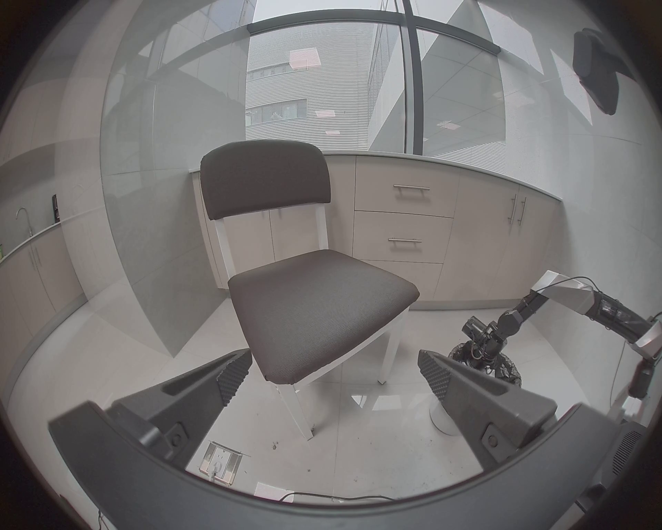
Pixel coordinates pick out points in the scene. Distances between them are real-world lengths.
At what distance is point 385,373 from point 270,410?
432mm

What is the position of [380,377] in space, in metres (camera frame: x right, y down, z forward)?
(0.184, 0.423, 0.592)

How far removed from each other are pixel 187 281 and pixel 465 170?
1.371m

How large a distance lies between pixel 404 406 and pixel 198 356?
2.941 ft

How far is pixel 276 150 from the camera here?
43.8 cm

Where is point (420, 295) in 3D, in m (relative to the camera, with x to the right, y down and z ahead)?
(0.476, 0.163, 0.887)

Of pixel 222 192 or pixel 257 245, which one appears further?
pixel 257 245

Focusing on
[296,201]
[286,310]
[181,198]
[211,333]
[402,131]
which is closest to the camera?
[286,310]

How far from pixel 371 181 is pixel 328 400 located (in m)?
0.843

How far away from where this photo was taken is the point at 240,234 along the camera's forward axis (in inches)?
32.25

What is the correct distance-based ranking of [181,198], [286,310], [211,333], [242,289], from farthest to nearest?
[211,333] > [181,198] > [242,289] > [286,310]

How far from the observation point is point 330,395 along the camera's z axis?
56.2 centimetres

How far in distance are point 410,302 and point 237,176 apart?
516 mm

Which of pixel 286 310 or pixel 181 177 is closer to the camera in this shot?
pixel 286 310

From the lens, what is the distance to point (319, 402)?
21.13 inches

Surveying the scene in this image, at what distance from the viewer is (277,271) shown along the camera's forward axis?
1.569ft

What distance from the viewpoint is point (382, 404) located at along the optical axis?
0.522 meters

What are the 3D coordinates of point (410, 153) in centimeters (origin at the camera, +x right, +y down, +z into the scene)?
(49.1, -70.0, 95.1)

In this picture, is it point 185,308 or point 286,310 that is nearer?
point 286,310

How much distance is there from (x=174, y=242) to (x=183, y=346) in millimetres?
515

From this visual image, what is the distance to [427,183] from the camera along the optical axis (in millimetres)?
637

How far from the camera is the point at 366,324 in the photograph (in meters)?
0.302

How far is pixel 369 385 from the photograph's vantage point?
596 millimetres
